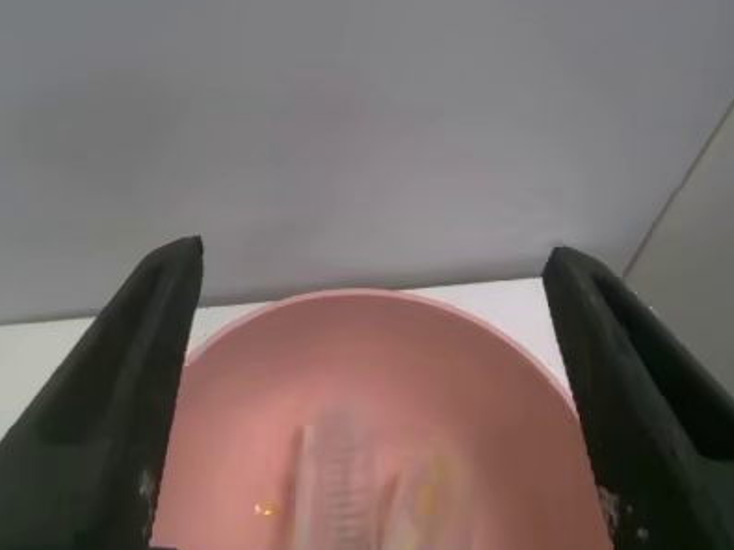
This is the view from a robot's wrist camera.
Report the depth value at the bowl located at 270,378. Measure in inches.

9.2 inches

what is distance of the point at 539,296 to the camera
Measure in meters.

0.336 meters

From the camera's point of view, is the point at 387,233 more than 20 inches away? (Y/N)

N

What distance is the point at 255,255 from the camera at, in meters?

0.289 meters

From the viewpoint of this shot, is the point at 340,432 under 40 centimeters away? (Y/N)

Y

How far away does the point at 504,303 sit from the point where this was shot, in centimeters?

32.8 centimeters

